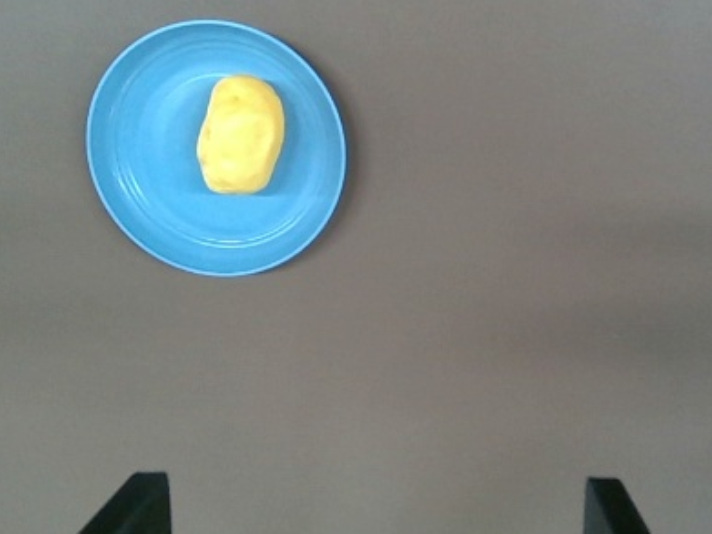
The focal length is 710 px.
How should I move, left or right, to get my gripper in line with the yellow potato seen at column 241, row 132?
Left.
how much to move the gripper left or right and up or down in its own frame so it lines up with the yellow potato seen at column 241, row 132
Left by 0.123 meters / up by 0.093 meters.
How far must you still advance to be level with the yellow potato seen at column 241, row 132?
0.359 meters.
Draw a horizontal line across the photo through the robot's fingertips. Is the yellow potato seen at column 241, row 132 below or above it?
Above.
